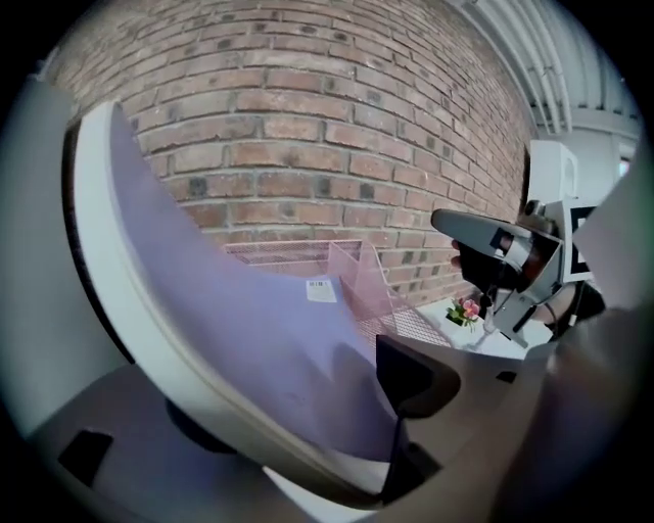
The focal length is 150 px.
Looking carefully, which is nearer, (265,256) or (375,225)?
(265,256)

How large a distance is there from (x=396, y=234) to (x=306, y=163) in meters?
0.298

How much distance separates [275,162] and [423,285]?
62.5 cm

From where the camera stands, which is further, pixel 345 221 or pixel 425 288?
pixel 425 288

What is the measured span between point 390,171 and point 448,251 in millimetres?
413

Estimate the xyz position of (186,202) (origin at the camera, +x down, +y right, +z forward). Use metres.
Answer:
(-0.120, -0.280, 0.238)

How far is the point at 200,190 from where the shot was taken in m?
0.239

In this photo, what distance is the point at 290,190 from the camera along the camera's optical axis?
0.959 feet

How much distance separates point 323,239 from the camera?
0.354 metres

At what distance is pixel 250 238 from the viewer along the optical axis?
0.307m

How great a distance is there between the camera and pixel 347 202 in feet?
1.101

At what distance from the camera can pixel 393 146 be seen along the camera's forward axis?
0.306 m

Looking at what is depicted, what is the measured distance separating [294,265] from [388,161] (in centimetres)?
33.5

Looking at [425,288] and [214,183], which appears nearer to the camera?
[214,183]

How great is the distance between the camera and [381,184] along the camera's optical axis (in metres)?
0.338

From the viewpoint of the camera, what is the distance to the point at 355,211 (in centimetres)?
34.8

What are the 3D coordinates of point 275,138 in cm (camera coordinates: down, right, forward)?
(-23.9, -9.6, 24.3)
